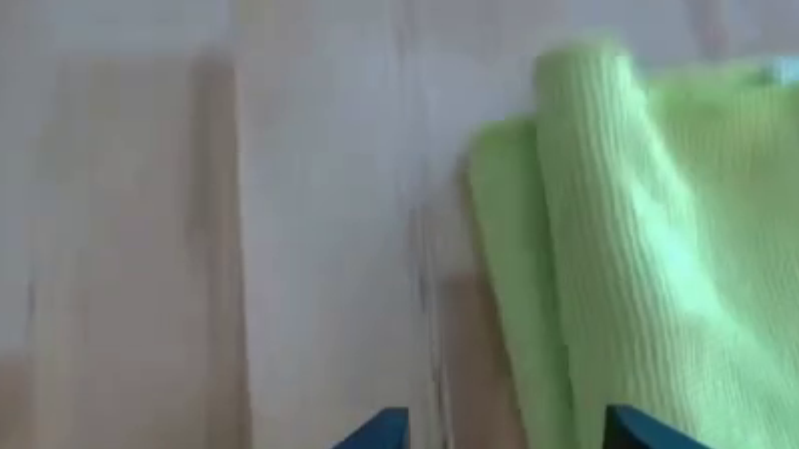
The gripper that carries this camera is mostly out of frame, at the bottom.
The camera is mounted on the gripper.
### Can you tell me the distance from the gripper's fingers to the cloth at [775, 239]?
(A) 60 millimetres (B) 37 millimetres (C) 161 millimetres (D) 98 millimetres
D

